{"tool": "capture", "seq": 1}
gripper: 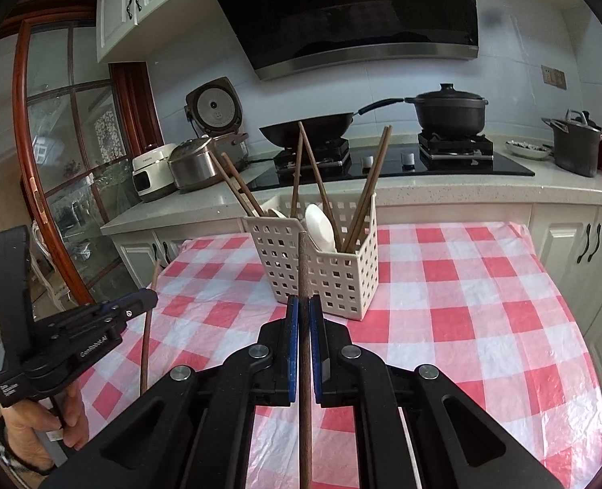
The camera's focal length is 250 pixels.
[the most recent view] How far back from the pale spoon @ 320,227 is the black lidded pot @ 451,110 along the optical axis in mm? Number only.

237

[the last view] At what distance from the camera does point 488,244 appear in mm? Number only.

371

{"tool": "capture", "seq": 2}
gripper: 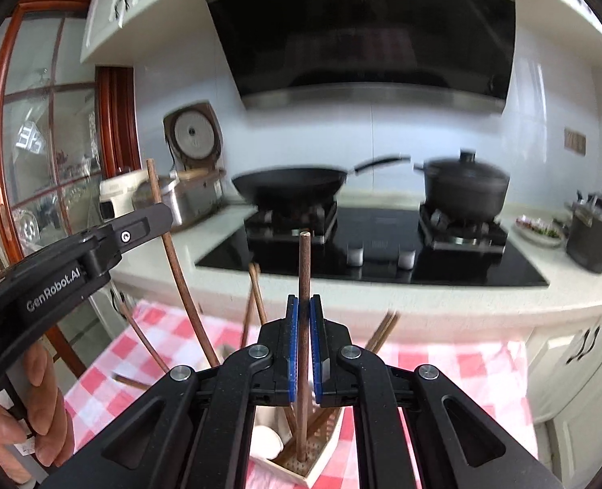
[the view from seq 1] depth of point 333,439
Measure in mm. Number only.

181

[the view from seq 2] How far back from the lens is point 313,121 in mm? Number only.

814

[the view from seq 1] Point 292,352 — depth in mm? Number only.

83

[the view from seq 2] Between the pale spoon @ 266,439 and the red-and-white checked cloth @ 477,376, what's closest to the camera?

pale spoon

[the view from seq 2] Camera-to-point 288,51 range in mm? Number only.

570

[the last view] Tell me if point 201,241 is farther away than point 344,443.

Yes.

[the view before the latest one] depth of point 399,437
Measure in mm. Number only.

43

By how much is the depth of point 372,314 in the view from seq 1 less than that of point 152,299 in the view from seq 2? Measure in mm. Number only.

234

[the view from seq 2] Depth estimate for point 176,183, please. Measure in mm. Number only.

680

